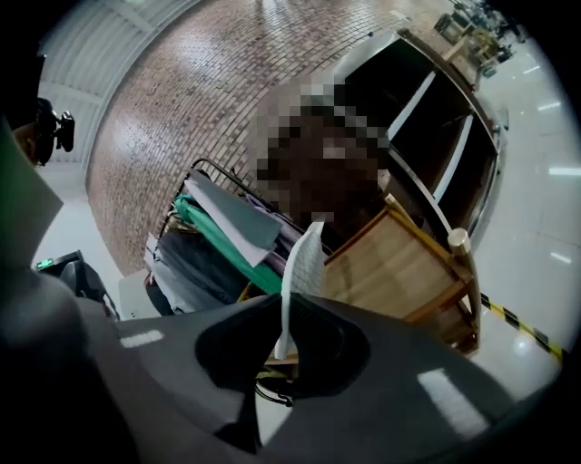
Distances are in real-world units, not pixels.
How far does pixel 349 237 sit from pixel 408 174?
298 mm

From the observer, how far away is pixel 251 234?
0.479 m

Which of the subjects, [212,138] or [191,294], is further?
[212,138]

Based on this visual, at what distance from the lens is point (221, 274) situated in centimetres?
76.0

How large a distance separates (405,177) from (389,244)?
0.905 ft

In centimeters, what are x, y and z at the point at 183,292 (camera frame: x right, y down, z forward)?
(-58.6, 34.3, 60.0)

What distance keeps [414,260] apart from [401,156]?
372 mm

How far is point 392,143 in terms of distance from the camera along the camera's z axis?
365 millimetres

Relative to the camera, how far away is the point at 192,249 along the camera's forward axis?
0.763m

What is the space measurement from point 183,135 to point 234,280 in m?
1.288

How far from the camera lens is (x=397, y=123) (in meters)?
0.360

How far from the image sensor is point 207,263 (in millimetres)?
767

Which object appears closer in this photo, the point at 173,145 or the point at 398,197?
the point at 398,197

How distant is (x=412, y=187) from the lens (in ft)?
1.175

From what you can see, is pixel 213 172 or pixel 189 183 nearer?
pixel 189 183

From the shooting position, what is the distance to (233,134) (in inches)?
33.55

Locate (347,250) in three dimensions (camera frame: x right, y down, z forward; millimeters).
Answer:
(173, 63, 399)
